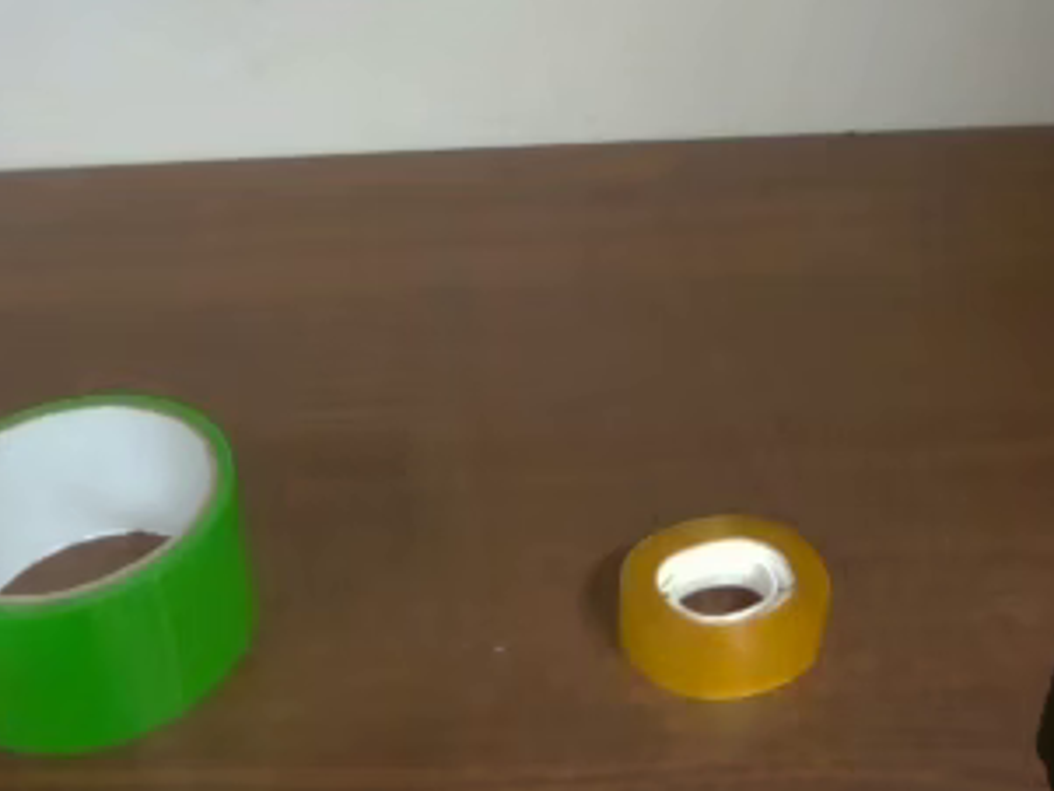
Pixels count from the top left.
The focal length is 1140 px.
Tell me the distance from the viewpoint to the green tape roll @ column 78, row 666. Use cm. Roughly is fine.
28 cm.
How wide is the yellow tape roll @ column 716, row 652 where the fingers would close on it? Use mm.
56 mm.
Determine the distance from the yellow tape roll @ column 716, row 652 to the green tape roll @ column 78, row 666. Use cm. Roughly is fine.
16 cm.
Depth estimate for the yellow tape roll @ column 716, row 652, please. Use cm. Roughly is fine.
30 cm.
